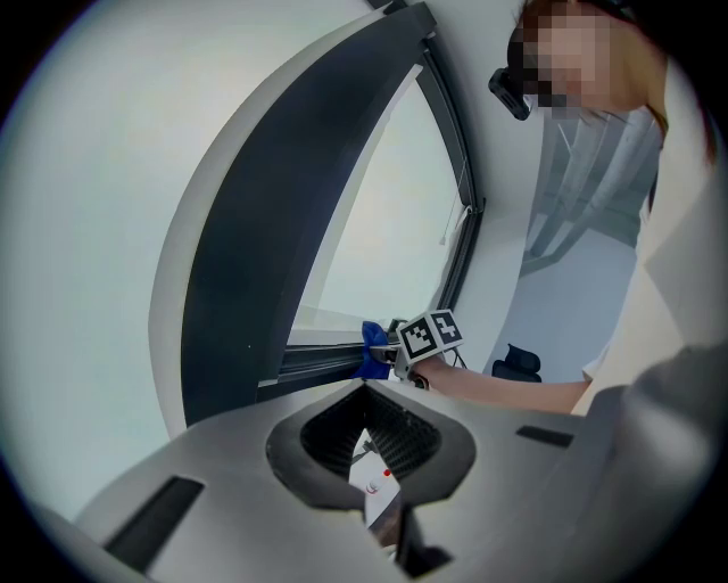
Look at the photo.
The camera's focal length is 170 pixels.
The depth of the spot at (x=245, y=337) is 13.0 cm.
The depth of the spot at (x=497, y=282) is 71.9 cm.
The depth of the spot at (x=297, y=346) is 24.9 cm.
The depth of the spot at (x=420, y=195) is 46.4 cm.
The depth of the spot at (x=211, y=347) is 10.8 cm.
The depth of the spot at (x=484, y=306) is 73.9 cm.
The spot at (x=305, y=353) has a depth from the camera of 25.3 cm.
